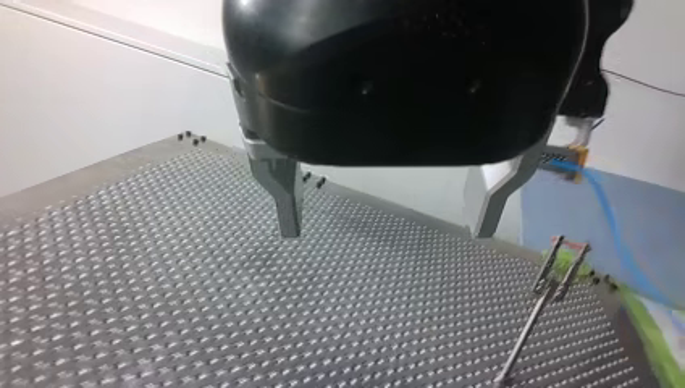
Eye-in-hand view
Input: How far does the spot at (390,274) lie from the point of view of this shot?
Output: Maybe 64.9 cm.
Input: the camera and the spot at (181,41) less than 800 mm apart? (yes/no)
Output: No.
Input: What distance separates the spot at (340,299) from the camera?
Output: Somewhere near 56.3 cm.
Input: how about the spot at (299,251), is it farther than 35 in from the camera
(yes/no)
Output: No.
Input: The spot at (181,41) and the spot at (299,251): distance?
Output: About 116.6 cm, straight-line.
